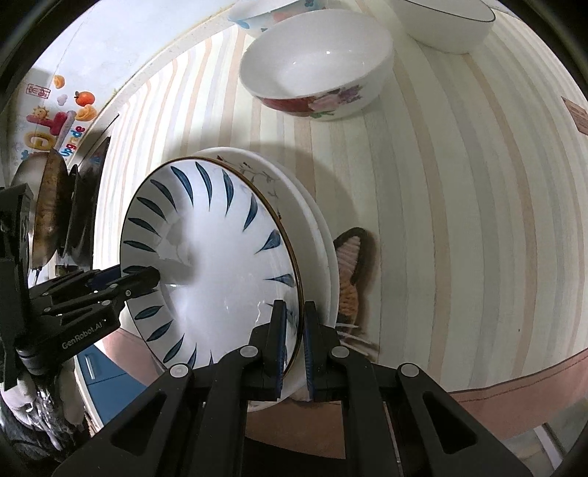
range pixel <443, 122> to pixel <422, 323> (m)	0.139
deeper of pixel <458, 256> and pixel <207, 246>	pixel <207, 246>
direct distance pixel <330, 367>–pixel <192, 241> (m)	0.136
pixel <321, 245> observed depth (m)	0.119
